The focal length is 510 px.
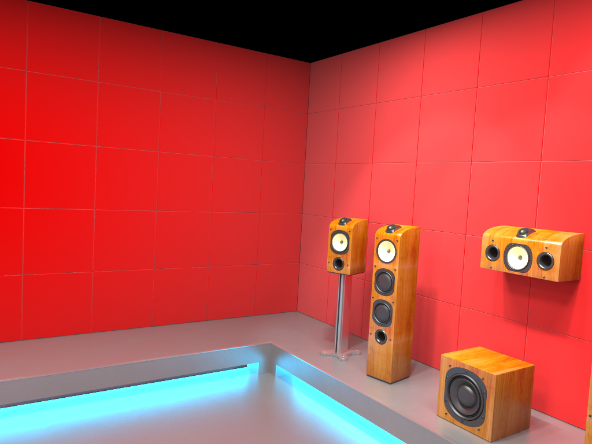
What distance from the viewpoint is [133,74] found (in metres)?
4.15

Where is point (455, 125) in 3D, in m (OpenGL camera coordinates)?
(1.12, 0.68, -3.61)

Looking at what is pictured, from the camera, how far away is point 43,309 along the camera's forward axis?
155 inches

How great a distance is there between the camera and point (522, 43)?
3.18 metres

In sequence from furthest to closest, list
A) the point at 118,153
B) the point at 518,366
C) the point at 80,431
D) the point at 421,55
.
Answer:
the point at 118,153, the point at 421,55, the point at 80,431, the point at 518,366

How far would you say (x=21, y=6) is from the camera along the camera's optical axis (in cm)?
368

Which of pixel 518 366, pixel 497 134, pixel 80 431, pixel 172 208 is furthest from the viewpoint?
pixel 172 208

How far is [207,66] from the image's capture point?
4.49 metres

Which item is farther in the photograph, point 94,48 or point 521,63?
point 94,48

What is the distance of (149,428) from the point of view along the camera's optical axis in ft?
10.3

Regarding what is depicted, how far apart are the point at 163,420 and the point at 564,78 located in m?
3.18

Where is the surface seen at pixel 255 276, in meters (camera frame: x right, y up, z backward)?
(-0.39, -0.53, -4.95)

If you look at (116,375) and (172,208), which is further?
(172,208)

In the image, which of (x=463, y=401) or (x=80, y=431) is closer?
(x=463, y=401)

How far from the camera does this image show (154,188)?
4.32 metres

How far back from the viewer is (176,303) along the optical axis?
452 cm

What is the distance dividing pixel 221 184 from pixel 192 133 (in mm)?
529

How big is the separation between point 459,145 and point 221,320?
8.52 ft

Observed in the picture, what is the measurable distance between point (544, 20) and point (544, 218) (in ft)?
3.90

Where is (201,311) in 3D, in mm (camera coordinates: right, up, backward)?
(-859, -817, -4661)

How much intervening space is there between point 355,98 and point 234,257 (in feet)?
5.97

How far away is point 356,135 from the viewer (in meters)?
4.50

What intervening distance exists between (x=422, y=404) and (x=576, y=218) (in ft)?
4.60
